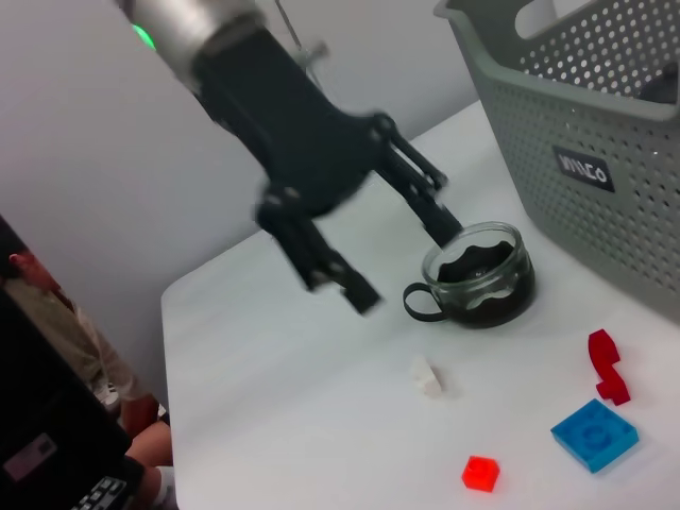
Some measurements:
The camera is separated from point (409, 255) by 0.601 metres.
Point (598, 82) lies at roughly 0.551 metres from the camera.
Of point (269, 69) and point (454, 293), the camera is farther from point (454, 293).
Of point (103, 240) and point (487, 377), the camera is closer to point (487, 377).
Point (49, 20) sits 0.675 metres from the camera.
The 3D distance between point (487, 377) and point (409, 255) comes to 0.192 metres.
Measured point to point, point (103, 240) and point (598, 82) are 0.572 metres apart.
